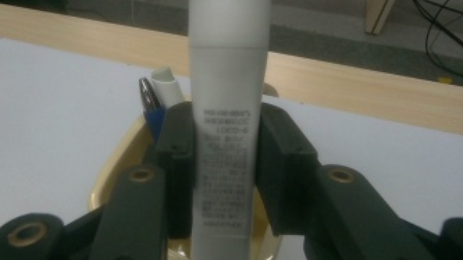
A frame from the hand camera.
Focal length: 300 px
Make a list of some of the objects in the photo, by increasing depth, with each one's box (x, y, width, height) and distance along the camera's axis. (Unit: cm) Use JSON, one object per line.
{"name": "blue pen", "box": [139, 78, 26, 62], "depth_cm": 15.1}
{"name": "white marker", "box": [152, 67, 33, 41], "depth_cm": 15.2}

